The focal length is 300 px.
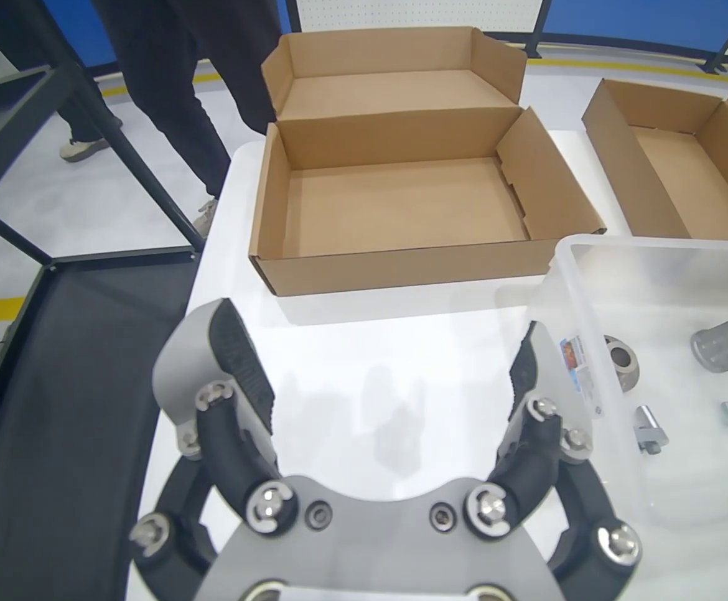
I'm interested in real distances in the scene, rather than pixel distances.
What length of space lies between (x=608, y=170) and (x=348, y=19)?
1807 mm

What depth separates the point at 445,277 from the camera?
0.989 feet

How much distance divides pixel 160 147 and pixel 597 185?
173.3 cm

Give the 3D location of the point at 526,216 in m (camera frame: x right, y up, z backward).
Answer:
(0.192, 0.100, -0.350)

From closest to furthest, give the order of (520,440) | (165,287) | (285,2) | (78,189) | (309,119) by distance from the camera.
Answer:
(520,440)
(309,119)
(165,287)
(78,189)
(285,2)

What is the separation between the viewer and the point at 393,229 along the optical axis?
0.353 m

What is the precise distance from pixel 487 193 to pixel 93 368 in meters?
0.696

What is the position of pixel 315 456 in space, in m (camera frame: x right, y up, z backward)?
(-0.039, -0.127, -0.236)

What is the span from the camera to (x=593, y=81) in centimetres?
165.6

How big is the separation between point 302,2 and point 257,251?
6.341 ft

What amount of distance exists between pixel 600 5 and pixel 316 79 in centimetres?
241.2

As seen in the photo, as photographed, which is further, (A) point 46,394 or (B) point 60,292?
(B) point 60,292

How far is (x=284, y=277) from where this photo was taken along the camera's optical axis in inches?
10.98

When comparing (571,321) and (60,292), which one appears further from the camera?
(60,292)

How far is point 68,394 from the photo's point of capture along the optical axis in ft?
1.563

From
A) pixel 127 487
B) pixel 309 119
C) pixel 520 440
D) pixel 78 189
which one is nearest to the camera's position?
pixel 520 440

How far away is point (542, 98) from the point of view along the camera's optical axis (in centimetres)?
154.7

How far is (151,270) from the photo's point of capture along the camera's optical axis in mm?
597

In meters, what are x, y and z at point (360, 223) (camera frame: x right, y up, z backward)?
(-0.004, 0.091, -0.358)

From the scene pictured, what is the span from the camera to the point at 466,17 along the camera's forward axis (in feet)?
5.300

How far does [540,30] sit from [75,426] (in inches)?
106.43

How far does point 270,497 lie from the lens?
59mm

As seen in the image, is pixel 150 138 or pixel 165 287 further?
pixel 150 138
